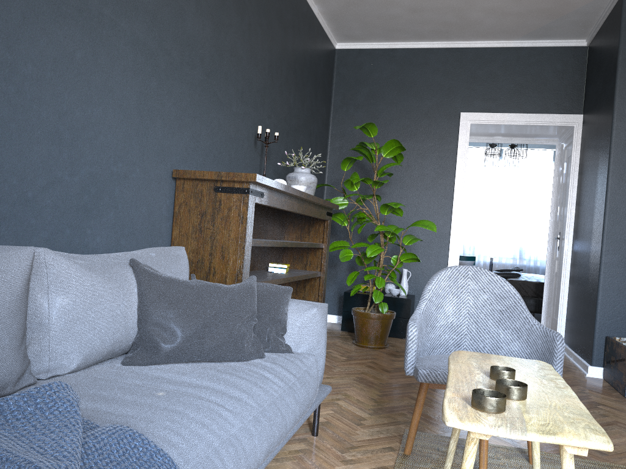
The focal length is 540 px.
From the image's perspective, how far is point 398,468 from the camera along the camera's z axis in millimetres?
2135

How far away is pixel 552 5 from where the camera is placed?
4.55 meters

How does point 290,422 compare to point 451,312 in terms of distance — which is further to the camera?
point 451,312

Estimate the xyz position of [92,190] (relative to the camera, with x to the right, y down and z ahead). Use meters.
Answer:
(-0.89, -0.21, 2.18)

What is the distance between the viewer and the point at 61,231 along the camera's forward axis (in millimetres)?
2024

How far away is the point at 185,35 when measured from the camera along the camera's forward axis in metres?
2.78

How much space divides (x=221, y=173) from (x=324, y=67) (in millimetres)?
3226

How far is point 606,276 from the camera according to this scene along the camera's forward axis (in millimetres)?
4129

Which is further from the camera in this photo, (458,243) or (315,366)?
(458,243)

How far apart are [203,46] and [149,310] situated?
1777mm

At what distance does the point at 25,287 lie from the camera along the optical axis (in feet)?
4.64

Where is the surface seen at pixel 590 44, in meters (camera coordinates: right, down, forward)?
(2.62, -1.87, 5.12)

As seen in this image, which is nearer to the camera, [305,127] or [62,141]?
[62,141]

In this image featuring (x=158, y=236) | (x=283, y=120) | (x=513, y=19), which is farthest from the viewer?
(x=513, y=19)

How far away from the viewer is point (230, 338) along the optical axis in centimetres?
187

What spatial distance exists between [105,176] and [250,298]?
0.83 metres

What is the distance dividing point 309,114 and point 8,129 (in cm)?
356

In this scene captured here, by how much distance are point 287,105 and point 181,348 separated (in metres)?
3.07

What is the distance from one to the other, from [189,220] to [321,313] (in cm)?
88

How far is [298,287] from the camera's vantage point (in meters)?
4.48

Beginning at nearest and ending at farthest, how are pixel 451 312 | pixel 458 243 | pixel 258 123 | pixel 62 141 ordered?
pixel 62 141
pixel 451 312
pixel 258 123
pixel 458 243

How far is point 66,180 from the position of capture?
2028 mm

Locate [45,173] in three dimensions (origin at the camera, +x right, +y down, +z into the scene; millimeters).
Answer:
(-949, -247, 1924)
